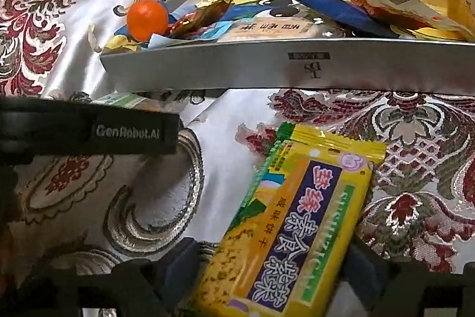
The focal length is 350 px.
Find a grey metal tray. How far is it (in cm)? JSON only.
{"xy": [402, 64], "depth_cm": 17.8}
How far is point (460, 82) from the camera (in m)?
0.173
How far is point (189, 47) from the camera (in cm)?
21.2
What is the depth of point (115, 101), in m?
0.258
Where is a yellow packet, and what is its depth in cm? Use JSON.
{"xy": [269, 277], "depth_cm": 11.7}
